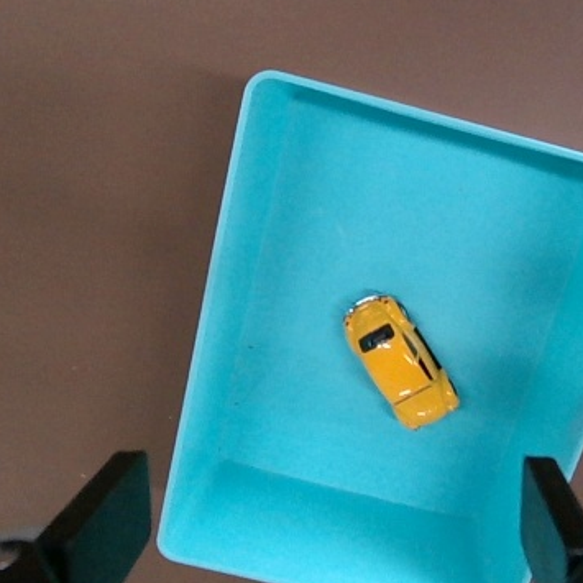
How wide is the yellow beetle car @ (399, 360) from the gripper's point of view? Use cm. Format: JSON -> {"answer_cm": 4.6}
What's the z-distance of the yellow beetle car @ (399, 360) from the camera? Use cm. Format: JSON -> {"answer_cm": 44.1}
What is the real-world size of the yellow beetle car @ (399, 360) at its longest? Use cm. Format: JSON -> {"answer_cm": 10.3}
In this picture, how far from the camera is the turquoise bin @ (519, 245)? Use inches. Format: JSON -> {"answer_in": 17.8}
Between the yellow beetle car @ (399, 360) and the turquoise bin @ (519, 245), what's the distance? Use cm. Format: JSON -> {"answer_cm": 11.7}
